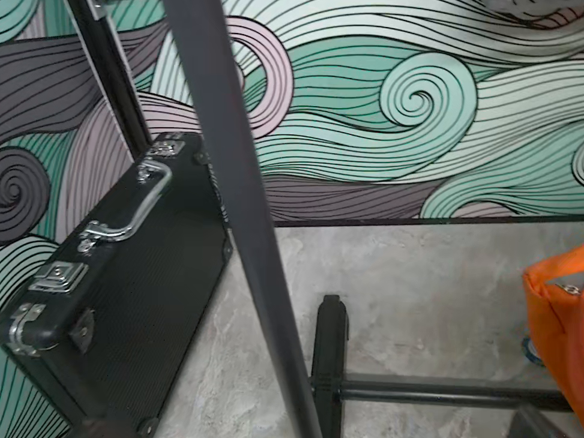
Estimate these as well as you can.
Sideways distance, fingertips to the black case seen at <99, 321>?
A: 0.182 m to the left
B: 0.182 m to the right
A
How far is the black case seen at <99, 321> beyond where the jaws currently end, along the gripper axis?
A: 1.829 m
B: 0.202 m
C: 0.878 m
D: 0.421 m
B
